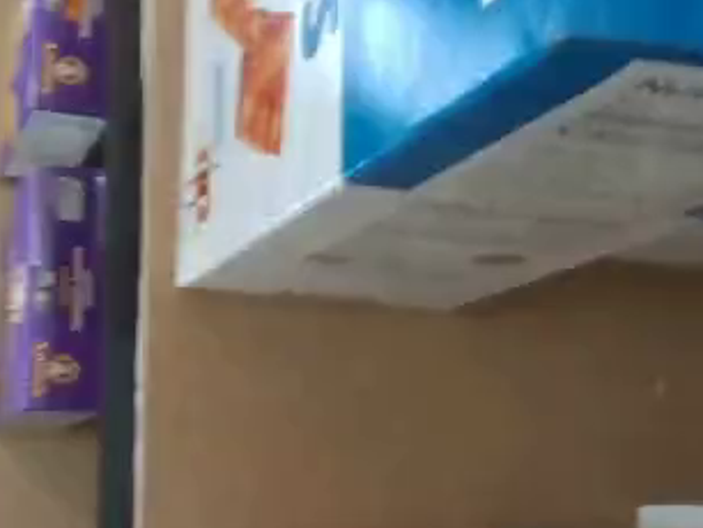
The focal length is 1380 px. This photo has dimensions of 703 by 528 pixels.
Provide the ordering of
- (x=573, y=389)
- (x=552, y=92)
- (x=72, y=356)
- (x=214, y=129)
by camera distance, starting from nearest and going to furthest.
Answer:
(x=552, y=92)
(x=214, y=129)
(x=573, y=389)
(x=72, y=356)

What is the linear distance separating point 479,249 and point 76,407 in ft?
1.806

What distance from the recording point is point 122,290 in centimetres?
38.2

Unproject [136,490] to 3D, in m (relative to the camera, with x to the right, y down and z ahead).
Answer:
(-0.053, 0.056, 0.347)

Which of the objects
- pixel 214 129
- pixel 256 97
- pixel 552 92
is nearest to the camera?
pixel 552 92

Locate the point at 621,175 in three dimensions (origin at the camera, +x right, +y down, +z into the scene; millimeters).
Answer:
(41, -13, 209)

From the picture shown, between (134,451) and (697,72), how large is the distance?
0.783ft

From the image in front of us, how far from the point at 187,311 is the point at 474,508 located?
0.092 m

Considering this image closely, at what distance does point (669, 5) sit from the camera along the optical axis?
5.92 inches

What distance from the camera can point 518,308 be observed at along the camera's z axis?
14.82 inches

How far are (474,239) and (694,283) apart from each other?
15.2 centimetres

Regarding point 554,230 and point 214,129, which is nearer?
point 554,230

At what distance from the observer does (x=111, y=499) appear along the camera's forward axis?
385mm

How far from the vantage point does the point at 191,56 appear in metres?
0.346

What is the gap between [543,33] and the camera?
15.5 cm

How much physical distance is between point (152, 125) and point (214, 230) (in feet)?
0.193

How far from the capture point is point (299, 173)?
0.248 m

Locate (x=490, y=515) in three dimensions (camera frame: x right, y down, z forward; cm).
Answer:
(3.7, 6.7, 36.5)

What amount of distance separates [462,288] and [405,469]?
57 mm

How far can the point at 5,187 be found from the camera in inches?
39.28

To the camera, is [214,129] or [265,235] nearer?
[265,235]

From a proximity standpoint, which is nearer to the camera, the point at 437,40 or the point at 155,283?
the point at 437,40

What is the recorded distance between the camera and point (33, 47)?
830mm
